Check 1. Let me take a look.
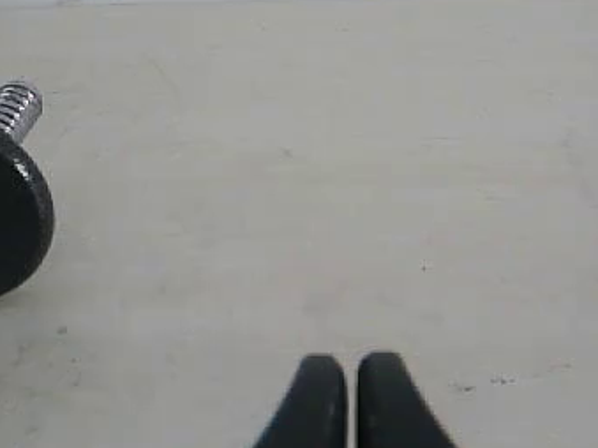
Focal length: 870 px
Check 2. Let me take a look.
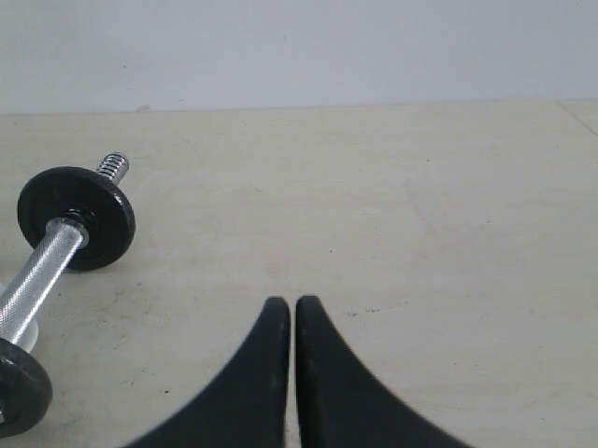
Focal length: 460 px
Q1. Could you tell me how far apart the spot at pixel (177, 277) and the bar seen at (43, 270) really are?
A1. Roughly 10.3 cm in a straight line.

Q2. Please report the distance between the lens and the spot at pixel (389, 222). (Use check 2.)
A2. Approximately 44.1 cm.

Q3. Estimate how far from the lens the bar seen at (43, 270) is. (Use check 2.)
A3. I'd estimate 31.5 cm.

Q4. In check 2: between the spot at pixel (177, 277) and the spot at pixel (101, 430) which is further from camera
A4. The farther one is the spot at pixel (177, 277).

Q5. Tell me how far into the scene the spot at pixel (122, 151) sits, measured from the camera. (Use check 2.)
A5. About 57.8 cm from the camera.

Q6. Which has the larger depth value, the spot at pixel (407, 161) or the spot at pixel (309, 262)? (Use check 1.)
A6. It would be the spot at pixel (407, 161).

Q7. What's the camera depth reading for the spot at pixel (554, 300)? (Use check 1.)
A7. Depth: 38.4 cm.

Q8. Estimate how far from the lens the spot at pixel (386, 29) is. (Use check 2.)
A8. Around 60.9 cm.

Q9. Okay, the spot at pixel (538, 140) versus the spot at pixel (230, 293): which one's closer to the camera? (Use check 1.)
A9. the spot at pixel (230, 293)

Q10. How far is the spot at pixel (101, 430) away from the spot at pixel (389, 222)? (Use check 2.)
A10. Around 28.7 cm.

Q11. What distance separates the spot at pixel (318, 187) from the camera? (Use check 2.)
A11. Its depth is about 49.6 cm.

